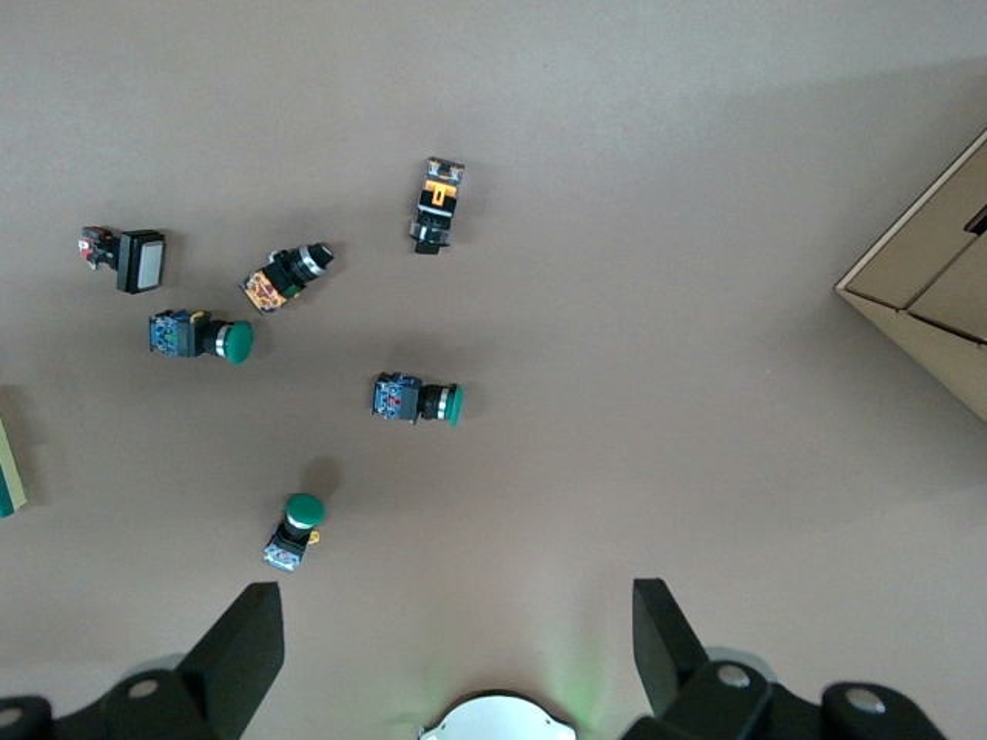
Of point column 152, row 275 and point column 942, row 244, point column 152, row 275 is lower.
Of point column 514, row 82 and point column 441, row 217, point column 514, row 82 is lower.
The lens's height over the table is twenty-one inches.
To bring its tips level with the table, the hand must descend fifteen inches.
